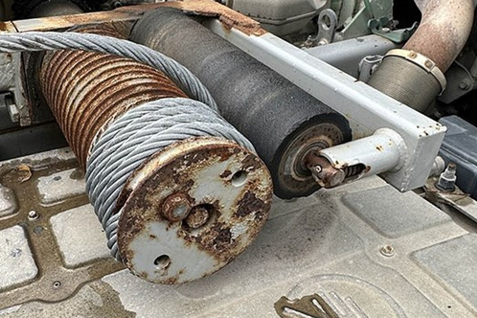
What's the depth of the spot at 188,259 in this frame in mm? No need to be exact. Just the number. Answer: 844
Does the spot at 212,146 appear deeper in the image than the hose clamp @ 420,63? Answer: No
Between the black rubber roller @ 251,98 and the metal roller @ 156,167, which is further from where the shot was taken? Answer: black rubber roller
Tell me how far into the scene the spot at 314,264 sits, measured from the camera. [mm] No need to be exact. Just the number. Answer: 939
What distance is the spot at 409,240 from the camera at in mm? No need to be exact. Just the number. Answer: 982
